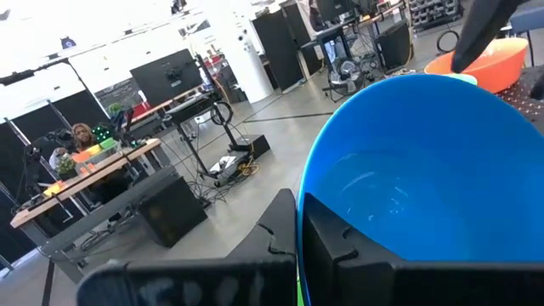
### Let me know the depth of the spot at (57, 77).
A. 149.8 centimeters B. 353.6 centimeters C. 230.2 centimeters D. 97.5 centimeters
B

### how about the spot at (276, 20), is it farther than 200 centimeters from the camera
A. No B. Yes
B

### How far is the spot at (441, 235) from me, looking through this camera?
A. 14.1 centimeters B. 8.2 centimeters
A

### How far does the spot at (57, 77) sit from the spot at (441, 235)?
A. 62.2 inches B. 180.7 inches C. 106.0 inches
B

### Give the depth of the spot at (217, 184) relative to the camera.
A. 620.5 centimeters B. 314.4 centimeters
B

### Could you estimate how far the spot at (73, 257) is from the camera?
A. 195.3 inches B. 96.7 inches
B

